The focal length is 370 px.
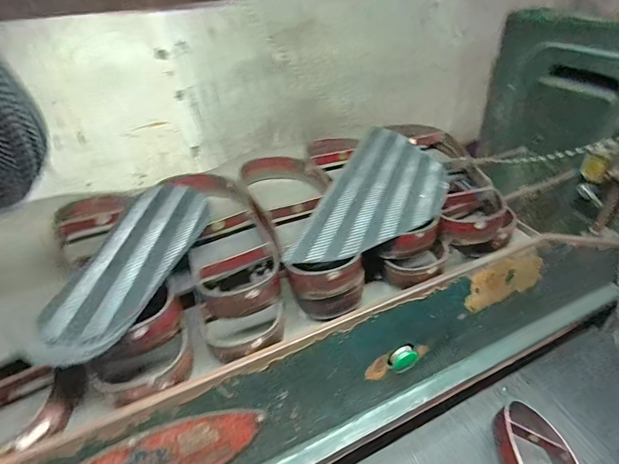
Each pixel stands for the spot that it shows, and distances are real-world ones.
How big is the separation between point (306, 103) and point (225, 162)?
43.4cm

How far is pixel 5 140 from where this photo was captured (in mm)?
299

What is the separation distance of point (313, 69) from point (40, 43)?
89.0 cm

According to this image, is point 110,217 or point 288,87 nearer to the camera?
point 110,217

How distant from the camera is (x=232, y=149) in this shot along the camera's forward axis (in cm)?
161.8

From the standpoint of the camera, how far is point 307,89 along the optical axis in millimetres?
1579

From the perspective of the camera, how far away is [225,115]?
4.985 feet

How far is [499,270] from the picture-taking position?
0.48m

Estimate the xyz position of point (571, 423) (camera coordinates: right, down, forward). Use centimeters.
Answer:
(43.4, 31.8, 57.3)

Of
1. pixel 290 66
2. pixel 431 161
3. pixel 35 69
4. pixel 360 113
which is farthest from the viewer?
pixel 360 113

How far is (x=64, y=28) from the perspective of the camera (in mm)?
1183

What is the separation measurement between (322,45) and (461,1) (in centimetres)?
63.9

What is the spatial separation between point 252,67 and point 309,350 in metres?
1.30

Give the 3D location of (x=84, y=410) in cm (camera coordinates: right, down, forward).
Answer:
(-22.1, 17.8, 39.3)

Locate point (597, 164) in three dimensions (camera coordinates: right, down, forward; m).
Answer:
(0.508, -0.119, 0.604)

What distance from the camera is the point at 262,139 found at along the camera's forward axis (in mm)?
1650

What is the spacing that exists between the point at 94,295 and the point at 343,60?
145.8 cm

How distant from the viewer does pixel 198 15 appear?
1.25 meters

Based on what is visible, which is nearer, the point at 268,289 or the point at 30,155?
the point at 30,155

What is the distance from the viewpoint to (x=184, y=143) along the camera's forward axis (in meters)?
1.51

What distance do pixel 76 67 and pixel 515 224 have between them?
4.489 ft

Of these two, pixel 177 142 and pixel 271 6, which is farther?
pixel 177 142

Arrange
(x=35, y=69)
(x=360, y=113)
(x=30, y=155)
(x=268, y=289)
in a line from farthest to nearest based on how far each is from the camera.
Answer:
(x=360, y=113)
(x=35, y=69)
(x=268, y=289)
(x=30, y=155)
